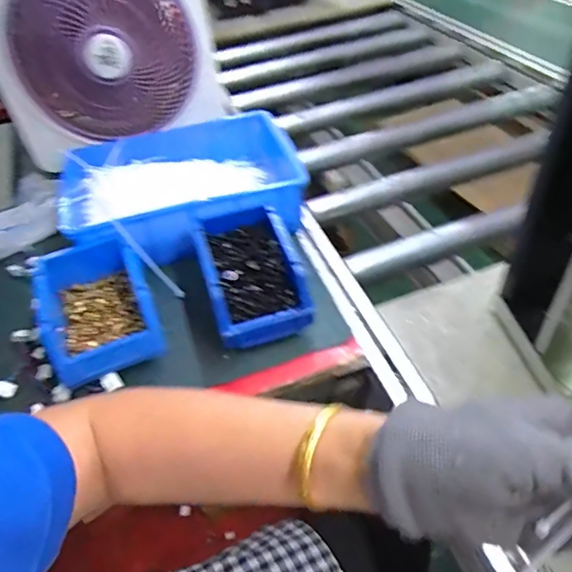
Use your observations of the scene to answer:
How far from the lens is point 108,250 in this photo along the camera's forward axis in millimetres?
572

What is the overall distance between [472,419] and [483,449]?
18 mm

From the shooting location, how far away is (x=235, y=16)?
1396mm

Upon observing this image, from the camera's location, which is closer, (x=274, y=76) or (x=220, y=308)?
(x=220, y=308)

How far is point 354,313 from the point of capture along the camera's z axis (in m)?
0.574

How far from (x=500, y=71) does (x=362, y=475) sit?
1107mm

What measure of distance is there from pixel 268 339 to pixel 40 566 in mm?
284

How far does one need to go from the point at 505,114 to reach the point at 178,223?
0.795 metres

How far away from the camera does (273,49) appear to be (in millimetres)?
1252

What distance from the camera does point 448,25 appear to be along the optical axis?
1.360 m

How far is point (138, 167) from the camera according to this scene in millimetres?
707

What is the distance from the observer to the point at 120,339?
495mm

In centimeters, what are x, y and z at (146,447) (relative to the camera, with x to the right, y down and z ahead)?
(-9.4, 10.9, 32.3)

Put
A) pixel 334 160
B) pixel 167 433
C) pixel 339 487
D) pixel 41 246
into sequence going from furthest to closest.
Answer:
pixel 334 160
pixel 41 246
pixel 167 433
pixel 339 487

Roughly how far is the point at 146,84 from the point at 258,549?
713 millimetres

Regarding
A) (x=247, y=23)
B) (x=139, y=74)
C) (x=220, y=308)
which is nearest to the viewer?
(x=220, y=308)

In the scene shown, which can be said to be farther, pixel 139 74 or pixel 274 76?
pixel 274 76

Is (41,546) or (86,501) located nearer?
(41,546)

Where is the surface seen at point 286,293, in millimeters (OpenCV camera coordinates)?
(0, 8, 511)

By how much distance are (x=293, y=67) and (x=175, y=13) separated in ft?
1.233

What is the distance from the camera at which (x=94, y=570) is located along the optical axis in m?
0.820

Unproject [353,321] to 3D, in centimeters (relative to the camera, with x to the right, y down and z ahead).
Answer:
(8.0, 4.1, 56.2)

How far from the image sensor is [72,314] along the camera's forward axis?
530 millimetres
